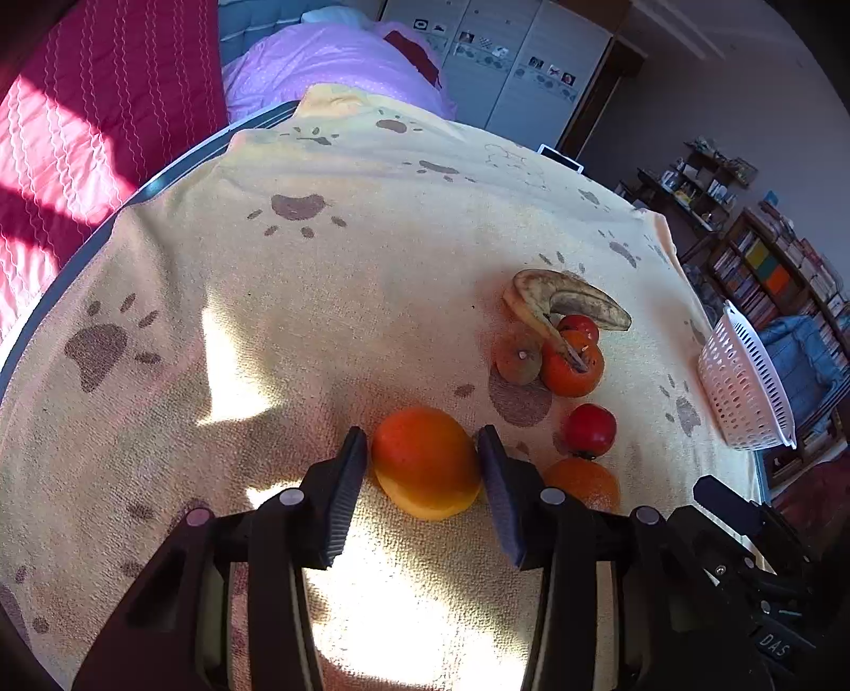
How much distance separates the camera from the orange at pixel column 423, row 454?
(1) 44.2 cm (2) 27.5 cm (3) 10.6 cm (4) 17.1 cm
3
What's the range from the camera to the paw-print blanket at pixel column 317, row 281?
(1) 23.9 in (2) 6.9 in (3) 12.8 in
2
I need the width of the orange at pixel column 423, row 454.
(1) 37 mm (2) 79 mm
1
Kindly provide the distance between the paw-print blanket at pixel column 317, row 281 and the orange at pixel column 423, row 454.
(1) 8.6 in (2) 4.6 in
2
